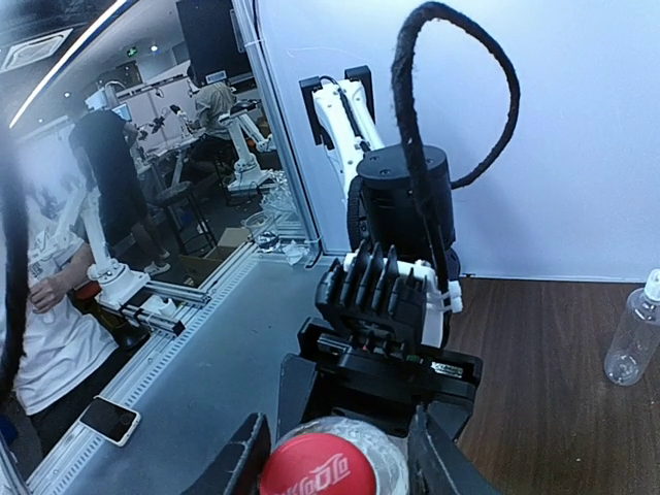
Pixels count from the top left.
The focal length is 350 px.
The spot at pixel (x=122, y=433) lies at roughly 50 cm from the camera.
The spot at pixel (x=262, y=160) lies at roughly 136 cm from the camera.
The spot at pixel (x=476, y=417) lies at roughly 42 cm from the camera.
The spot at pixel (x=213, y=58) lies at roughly 71 cm from the camera.
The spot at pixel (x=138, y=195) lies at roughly 267 cm from the camera.
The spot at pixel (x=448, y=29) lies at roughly 48 cm from the camera.
